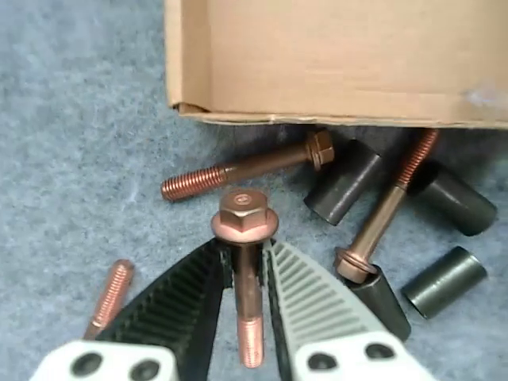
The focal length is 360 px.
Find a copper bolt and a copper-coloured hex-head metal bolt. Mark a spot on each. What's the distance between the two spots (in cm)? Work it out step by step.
Copper bolt: pixel (108, 305), depth: about 16.3 cm
Copper-coloured hex-head metal bolt: pixel (316, 150), depth: about 14.5 cm
Offset in the image plane: about 11.5 cm
Depth offset = 16.3 - 14.5 = 1.8 cm
Straight-line distance = sqrt(offset in the image plane^2 + depth offset^2) = sqrt(11.5^2 + 1.8^2) = 11.6 cm
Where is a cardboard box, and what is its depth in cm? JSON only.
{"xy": [389, 63], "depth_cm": 14.9}
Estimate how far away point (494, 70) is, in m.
0.15
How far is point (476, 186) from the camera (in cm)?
16.5
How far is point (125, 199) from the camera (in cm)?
16.2
